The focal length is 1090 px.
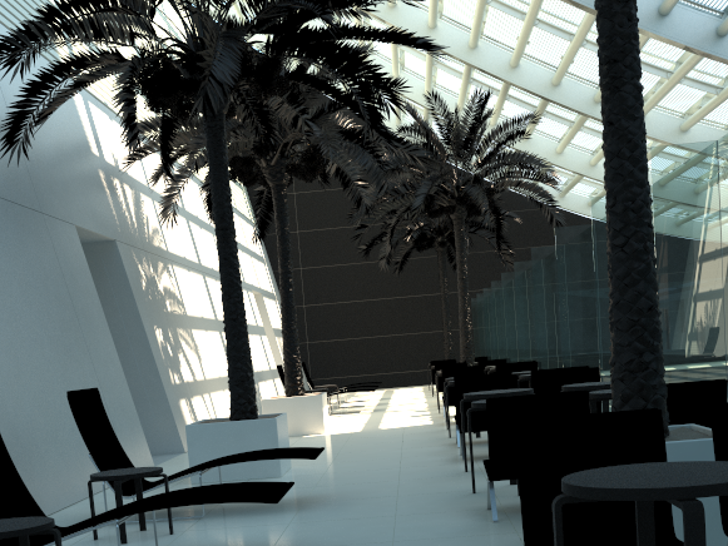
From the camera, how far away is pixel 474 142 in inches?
1038

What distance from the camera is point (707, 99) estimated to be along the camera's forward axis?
74.7 ft

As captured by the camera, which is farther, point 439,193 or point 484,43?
point 439,193

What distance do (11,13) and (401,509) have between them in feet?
31.5

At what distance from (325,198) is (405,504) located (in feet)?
94.5

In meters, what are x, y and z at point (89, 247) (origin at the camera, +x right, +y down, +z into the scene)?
(-4.04, -0.36, 16.35)

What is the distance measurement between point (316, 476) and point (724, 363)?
455cm

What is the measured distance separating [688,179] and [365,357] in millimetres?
28359

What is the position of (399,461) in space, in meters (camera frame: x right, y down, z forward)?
(0.40, 2.12, 12.30)

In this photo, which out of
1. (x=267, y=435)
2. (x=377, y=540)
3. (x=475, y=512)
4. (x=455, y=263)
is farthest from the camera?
(x=455, y=263)

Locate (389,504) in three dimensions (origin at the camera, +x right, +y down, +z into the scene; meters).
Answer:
(0.21, 1.89, 8.88)

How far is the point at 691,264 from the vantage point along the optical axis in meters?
8.75

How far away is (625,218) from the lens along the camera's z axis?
21.2 ft

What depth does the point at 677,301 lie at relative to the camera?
8.74 m

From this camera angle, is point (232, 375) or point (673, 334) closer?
point (673, 334)

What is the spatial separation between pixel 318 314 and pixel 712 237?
93.8 ft

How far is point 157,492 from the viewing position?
1109cm

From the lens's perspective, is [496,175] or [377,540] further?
[496,175]

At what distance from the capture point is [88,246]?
1636 cm

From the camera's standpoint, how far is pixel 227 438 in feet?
38.3

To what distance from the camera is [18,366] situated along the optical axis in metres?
10.5

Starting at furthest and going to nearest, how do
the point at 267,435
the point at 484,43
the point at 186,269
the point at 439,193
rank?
the point at 439,193 > the point at 484,43 > the point at 186,269 > the point at 267,435

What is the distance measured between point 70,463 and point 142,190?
9.27m
